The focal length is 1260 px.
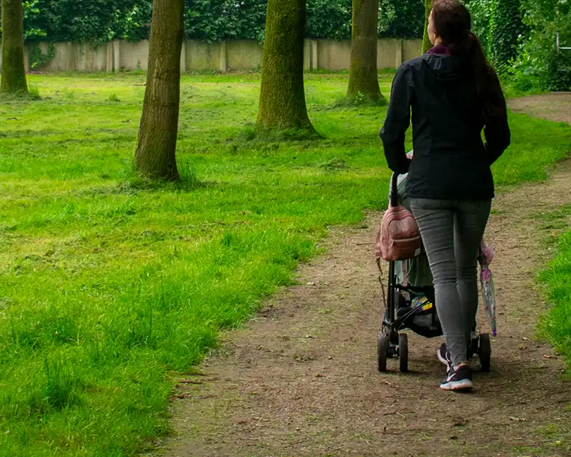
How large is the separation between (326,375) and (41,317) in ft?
6.65

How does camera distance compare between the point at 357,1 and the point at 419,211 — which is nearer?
the point at 419,211

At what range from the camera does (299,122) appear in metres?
19.6

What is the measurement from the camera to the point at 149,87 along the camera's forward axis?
1476 centimetres

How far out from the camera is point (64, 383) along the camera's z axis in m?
6.55

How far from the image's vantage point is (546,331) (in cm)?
790

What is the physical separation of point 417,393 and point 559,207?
6.61 meters

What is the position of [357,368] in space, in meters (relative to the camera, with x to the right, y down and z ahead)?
(0.41, 0.80, 7.24)

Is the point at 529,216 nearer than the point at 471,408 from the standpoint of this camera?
No

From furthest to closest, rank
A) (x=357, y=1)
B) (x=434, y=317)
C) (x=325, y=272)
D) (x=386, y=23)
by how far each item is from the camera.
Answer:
(x=386, y=23) → (x=357, y=1) → (x=325, y=272) → (x=434, y=317)

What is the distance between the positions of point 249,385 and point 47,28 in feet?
133

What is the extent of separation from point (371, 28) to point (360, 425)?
2206 cm

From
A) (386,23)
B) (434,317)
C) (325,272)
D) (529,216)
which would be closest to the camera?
(434,317)

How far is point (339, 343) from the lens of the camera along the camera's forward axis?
7.84 metres

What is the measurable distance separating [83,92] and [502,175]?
788 inches

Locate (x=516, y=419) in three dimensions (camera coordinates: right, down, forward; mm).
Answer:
(1142, 945, 6173)

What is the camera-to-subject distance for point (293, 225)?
12046 mm

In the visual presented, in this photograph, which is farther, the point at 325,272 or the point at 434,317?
the point at 325,272

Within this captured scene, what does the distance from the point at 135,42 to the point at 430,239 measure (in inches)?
1610

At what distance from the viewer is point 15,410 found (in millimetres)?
6234

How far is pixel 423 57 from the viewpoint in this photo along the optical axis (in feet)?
22.2

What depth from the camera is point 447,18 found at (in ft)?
21.5

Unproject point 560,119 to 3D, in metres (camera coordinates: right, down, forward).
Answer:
(5.33, -2.10, 23.97)
